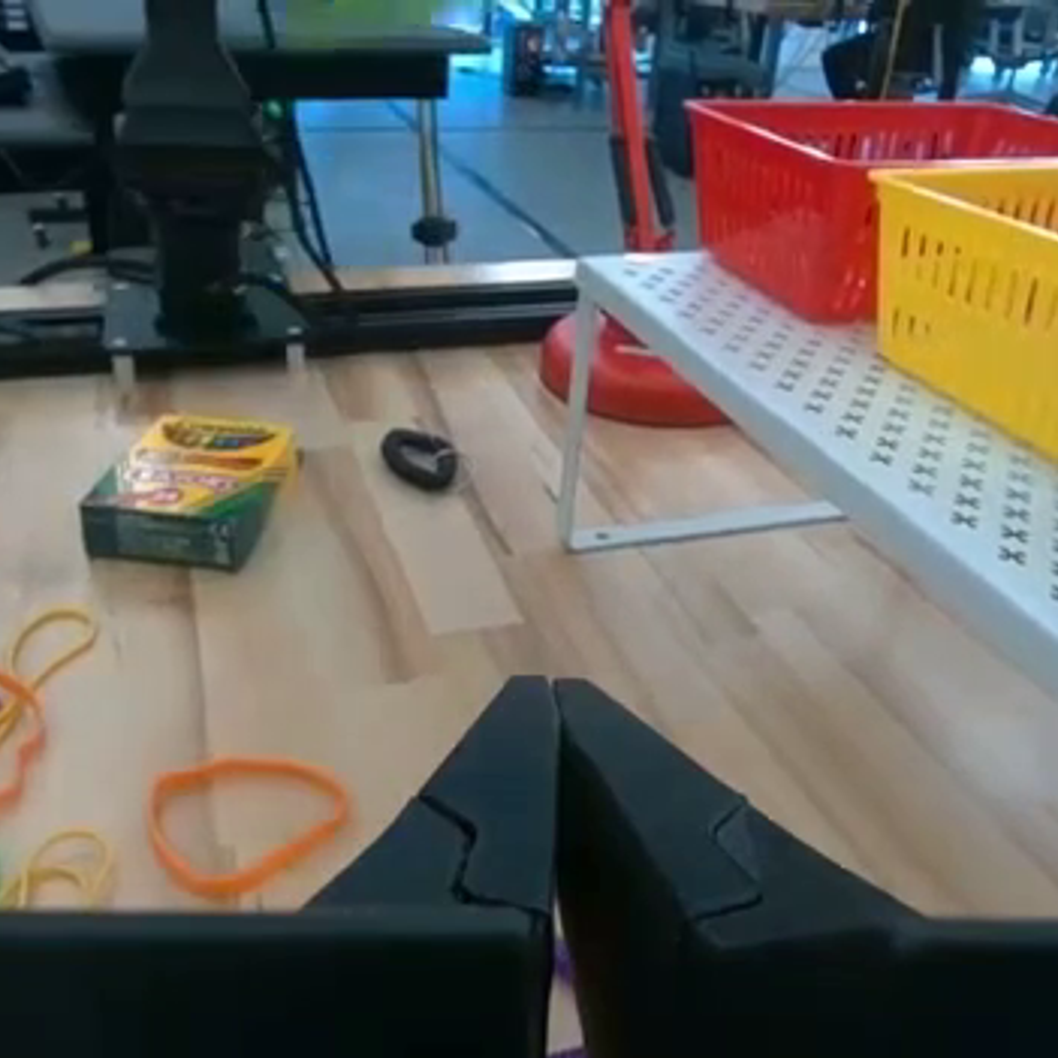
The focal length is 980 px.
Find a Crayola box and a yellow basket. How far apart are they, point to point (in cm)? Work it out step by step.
Crayola box: pixel (173, 507), depth ~ 43.5 cm
Yellow basket: pixel (1038, 254), depth ~ 24.4 cm
Gap across the image ~ 28.1 cm
Depth gap = 43.5 - 24.4 = 19.1 cm
Straight-line distance = sqrt(gap across the image**2 + depth gap**2) = sqrt(28.1**2 + 19.1**2) = 34.0 cm
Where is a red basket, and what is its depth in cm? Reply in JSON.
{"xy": [785, 152], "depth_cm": 32.5}
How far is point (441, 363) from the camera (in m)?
0.66
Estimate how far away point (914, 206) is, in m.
0.28
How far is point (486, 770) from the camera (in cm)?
8.0
